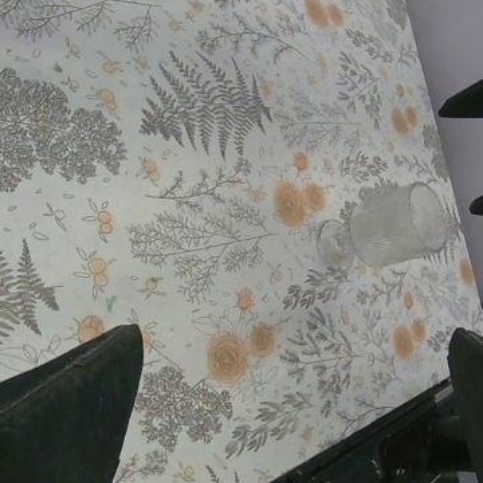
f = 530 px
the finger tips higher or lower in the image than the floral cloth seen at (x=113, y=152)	lower
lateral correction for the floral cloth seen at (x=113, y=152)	left
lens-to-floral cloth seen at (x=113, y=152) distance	38.7 cm
